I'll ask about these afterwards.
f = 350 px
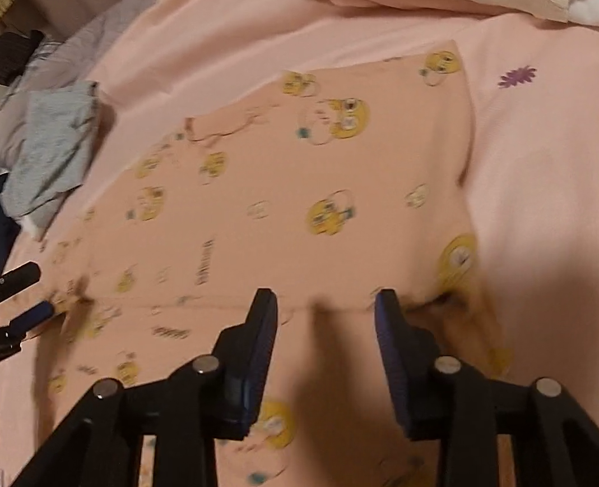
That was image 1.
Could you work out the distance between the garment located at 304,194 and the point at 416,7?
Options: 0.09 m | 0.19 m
0.19 m

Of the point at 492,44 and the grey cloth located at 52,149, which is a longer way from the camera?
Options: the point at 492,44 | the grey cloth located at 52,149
the grey cloth located at 52,149

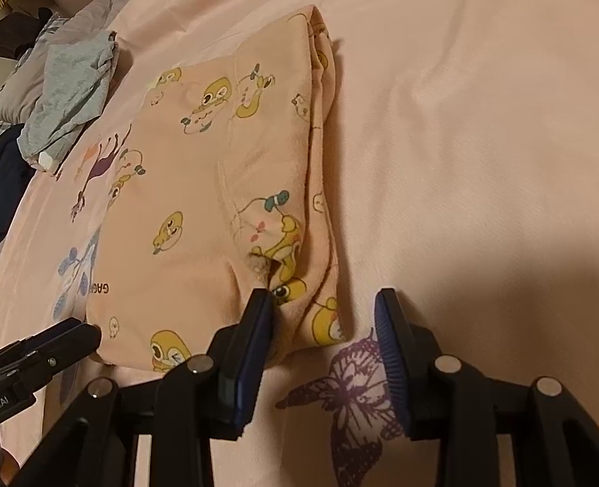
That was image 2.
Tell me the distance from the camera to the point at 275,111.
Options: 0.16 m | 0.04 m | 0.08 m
0.16 m

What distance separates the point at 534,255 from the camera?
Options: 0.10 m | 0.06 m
0.10 m

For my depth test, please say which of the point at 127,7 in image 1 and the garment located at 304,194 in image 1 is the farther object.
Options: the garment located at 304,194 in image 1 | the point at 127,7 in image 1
the point at 127,7 in image 1

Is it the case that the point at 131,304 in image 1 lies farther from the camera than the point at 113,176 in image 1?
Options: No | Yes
No

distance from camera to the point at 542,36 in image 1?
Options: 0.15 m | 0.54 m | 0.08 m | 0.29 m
0.15 m

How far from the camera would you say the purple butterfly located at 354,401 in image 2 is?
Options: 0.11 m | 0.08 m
0.11 m

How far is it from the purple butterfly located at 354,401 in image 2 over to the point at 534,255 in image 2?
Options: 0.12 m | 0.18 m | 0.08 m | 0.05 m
0.08 m

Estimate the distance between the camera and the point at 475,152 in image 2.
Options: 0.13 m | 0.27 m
0.13 m

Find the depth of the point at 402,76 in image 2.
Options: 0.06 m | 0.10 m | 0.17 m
0.17 m

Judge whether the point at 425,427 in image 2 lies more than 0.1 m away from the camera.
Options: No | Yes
No

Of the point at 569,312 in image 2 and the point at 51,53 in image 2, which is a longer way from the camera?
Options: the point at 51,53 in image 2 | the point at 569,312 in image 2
the point at 51,53 in image 2

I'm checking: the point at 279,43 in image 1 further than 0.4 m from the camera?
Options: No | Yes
No

